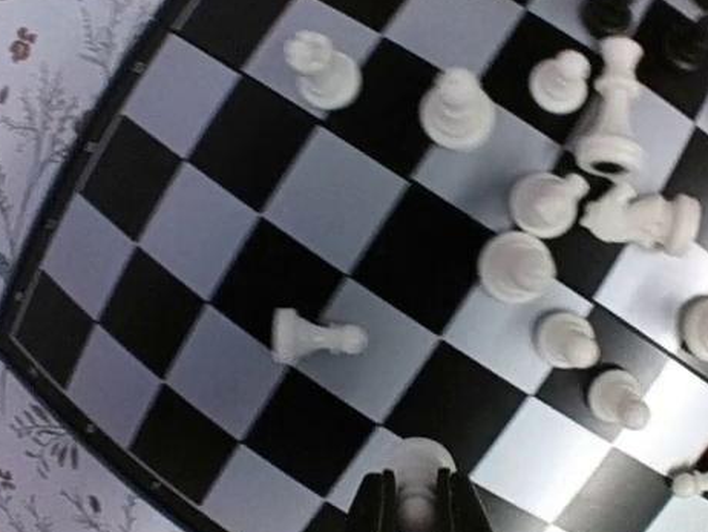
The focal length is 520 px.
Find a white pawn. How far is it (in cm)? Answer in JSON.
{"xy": [546, 198], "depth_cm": 13.4}
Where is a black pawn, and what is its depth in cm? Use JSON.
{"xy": [607, 14], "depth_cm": 13.9}
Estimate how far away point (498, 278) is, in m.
0.138
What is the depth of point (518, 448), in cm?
14.2
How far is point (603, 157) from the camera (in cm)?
12.8
